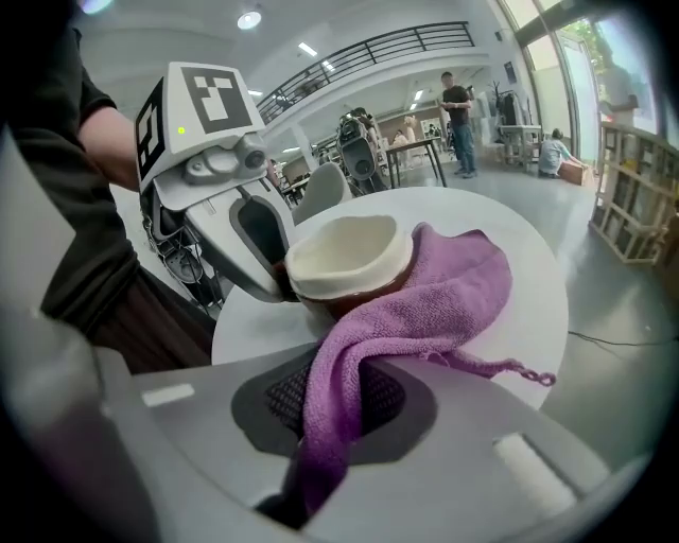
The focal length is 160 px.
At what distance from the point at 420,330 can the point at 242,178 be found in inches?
6.79

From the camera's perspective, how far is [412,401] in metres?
0.046

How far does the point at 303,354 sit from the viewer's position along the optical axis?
83mm

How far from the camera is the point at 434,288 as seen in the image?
99 millimetres

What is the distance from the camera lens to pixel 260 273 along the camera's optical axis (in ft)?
0.355

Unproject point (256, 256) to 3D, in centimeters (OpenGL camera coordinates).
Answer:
(-5.9, 0.7, -10.8)

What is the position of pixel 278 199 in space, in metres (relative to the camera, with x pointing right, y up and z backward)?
(-0.059, 0.064, -0.146)

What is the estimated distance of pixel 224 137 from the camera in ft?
0.247

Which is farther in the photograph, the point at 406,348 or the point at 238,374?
the point at 406,348

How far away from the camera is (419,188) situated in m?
0.358

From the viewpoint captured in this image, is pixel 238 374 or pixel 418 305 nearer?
pixel 238 374

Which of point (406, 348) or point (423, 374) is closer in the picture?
point (423, 374)

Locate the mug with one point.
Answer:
[346, 269]

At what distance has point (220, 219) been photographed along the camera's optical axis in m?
0.092

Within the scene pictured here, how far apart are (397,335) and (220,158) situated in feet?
0.541

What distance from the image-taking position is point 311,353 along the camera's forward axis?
0.282ft

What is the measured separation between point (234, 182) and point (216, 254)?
57mm

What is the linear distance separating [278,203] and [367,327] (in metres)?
0.134

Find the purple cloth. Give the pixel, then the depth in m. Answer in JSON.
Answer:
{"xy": [410, 317], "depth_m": 0.095}
